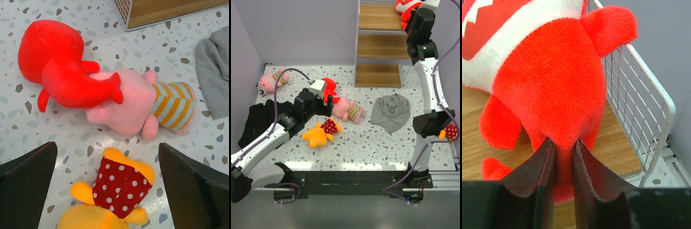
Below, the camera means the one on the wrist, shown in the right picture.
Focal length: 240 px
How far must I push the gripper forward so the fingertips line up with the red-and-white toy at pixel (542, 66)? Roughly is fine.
1in.
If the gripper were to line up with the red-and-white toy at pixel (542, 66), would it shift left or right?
Left.
